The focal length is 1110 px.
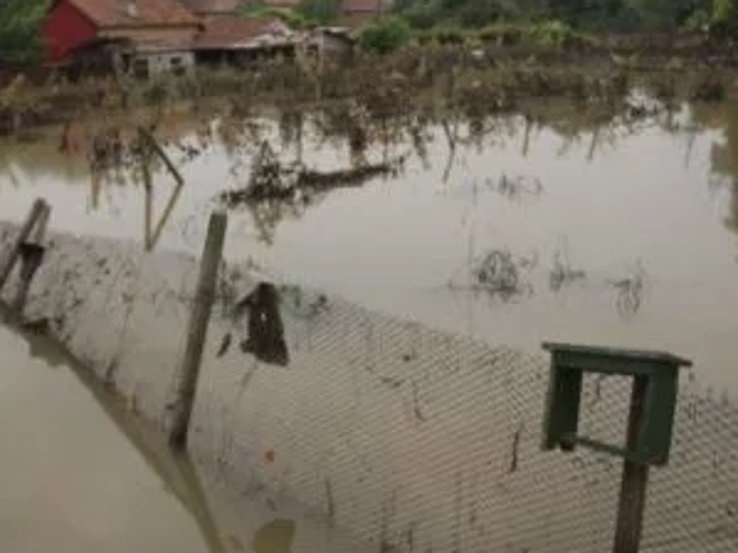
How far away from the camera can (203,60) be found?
4230 centimetres

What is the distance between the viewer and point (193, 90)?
3064 cm

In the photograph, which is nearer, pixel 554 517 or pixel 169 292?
pixel 554 517

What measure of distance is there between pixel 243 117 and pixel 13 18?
11436 mm

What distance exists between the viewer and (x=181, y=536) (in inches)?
238

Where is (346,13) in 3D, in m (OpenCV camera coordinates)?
(-1.37, -15.72, 67.32)

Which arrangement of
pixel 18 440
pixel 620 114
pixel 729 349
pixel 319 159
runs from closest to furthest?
pixel 18 440 → pixel 729 349 → pixel 319 159 → pixel 620 114

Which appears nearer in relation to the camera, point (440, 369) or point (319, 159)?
point (440, 369)

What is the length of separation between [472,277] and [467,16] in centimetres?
4580

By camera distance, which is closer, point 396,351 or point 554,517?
point 554,517

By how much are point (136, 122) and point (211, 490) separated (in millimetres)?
20052

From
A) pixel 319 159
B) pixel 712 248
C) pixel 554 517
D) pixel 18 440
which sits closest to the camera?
pixel 554 517

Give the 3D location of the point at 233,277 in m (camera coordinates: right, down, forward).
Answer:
(-1.21, 0.01, 9.84)

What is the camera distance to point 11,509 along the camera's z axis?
630 cm

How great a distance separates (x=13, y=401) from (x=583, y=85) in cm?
2481

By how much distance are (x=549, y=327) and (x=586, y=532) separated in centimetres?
383

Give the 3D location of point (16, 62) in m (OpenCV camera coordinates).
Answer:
(-10.71, -6.48, 33.49)

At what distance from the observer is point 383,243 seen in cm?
1284

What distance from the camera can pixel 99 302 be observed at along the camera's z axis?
33.1ft

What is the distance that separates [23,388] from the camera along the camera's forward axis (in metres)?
8.24

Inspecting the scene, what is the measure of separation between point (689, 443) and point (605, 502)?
0.84m

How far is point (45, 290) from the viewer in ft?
33.8

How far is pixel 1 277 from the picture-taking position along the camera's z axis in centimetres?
1019
